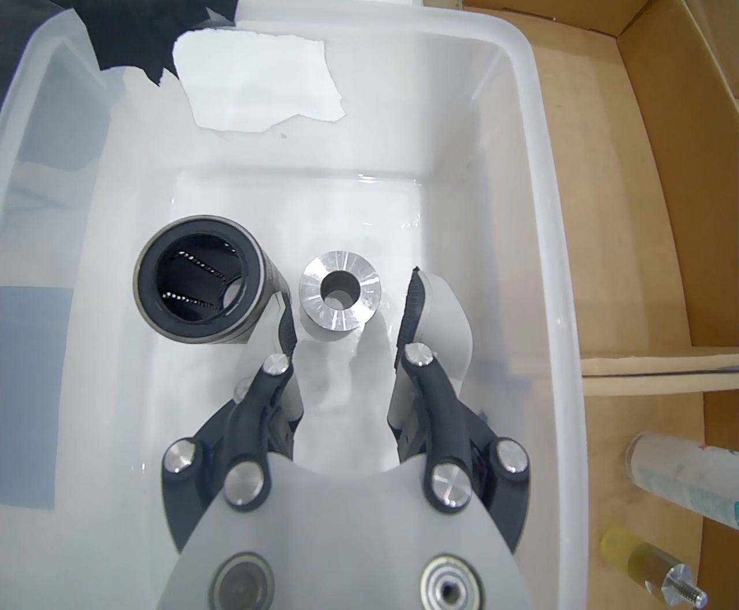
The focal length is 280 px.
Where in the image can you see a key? No key in view
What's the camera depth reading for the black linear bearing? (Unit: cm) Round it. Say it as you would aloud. Fourteen centimetres
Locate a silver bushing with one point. (340, 297)
